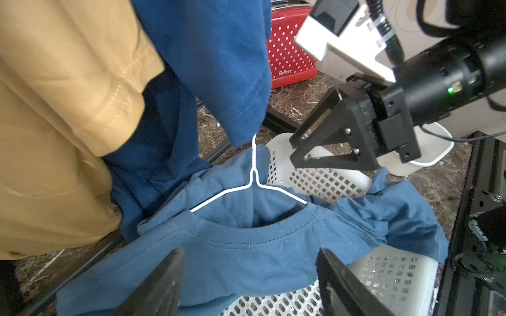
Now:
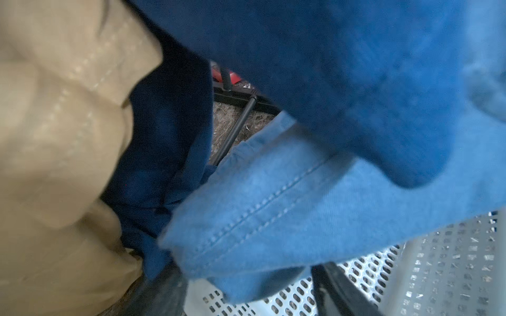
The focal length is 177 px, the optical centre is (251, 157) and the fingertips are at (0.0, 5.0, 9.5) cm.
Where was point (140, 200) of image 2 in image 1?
[135, 168]
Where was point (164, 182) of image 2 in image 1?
[158, 159]
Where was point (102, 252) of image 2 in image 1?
[90, 199]
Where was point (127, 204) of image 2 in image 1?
[123, 168]
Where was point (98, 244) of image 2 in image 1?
[89, 191]
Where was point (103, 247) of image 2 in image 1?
[91, 196]
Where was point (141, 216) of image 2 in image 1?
[132, 181]
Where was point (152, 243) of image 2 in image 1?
[133, 206]
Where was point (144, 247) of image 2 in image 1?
[125, 206]
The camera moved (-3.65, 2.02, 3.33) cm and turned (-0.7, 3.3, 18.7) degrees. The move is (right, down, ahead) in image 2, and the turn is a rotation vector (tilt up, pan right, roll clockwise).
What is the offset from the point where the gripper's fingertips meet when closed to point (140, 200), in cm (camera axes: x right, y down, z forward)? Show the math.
In image 1: (135, 168)
Lens distortion: small
Corrected for the turn = (135, 168) rotated by (0.7, -3.3, -18.7) degrees = (130, 206)
Shift in x = 130 − 140 = -10 px
Pixels from centre = 130 − 251 = -121 px
Depth = (focal length × move right − pixels from centre × move ahead) ÷ shift = (177 × (-3.65) − (-121) × 3.33) ÷ (-10) = (-646.05 − (-402.93)) ÷ (-10) = -243.12 ÷ (-10) = 24.3 cm
Right of the camera ≈ -15.2 cm
Down from the camera ≈ 5.5 cm
From the fingertips = (right, down, depth) − fingertips = (-15.2, 5.5, 24.3) − (0.0, 5.0, 9.5) = (-15.2, 0.5, 14.8) cm
Between the fingers? no
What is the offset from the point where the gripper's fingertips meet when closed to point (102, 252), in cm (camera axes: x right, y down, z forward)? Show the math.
In image 1: (90, 199)
Lens distortion: small
Corrected for the turn = (90, 199) rotated by (0.7, -3.3, -18.7) degrees = (95, 252)
Shift in x = 95 − 102 = -7 px, too small to triangulate
Depth ≈ 16.0 cm
Right of the camera ≈ -13.4 cm
Down from the camera ≈ 8.1 cm
From the fingertips = (right, down, depth) − fingertips = (-13.4, 8.1, 16.0) − (0.0, 5.0, 9.5) = (-13.4, 3.1, 6.5) cm
Between the fingers? no
